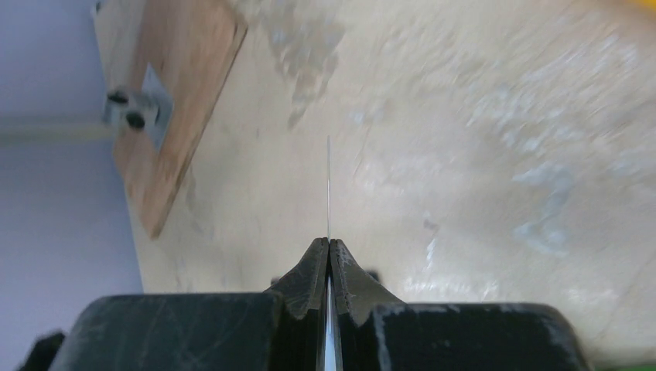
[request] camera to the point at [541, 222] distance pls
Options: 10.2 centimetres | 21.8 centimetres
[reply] 21.8 centimetres
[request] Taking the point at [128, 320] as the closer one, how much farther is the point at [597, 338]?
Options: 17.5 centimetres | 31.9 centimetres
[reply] 17.5 centimetres
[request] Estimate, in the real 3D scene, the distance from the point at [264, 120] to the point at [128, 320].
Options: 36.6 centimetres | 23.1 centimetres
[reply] 36.6 centimetres
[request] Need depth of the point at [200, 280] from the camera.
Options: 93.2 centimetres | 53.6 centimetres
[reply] 53.6 centimetres
